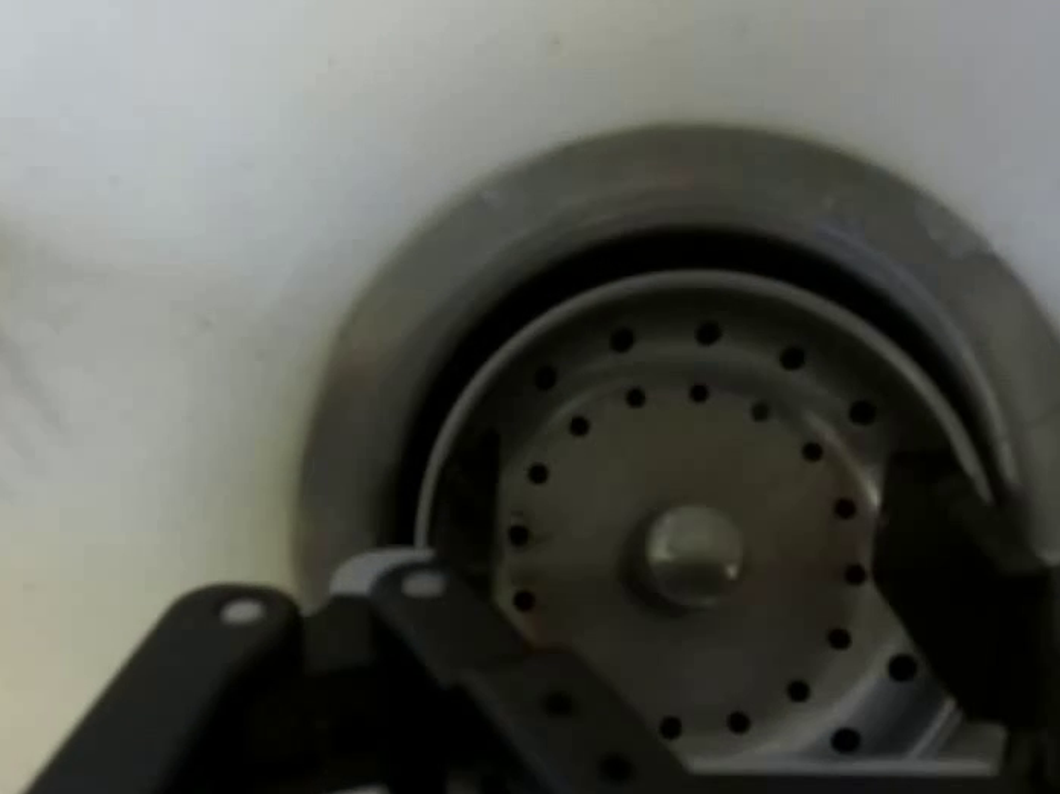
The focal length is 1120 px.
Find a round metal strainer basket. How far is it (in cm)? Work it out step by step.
Location: (674, 430)
Opposite edges: (510, 338), (908, 639)
Span in pixels = sqrt((908 - 510)**2 + (639 - 338)**2) = 499 px
Actual span ~ 7.0 cm
Distance = focal length * actual span / span in pixels = 1120 * 7.0 / 499 = 15.7 cm
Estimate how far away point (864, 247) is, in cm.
15.4
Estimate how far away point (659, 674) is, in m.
0.158
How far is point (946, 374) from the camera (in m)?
0.154
